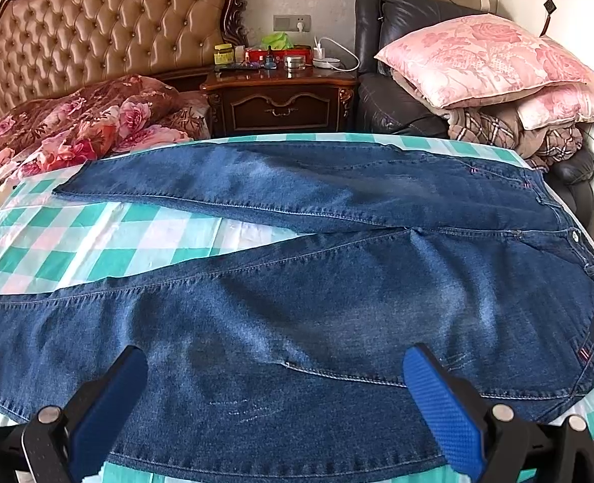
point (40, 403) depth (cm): 19.3
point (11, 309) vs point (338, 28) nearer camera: point (11, 309)
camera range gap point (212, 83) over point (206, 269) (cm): 69.5
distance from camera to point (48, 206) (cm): 44.7
